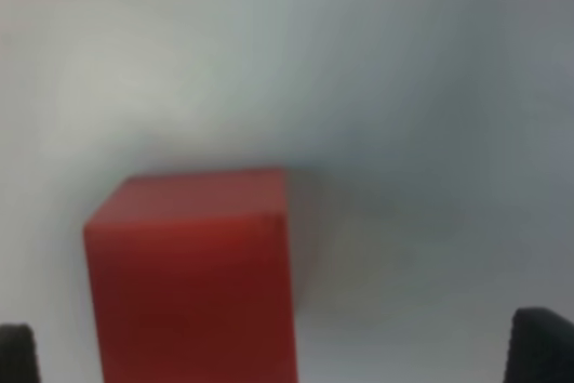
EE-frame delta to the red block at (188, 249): 1.5cm left / 1.4cm up / 1.4cm forward.
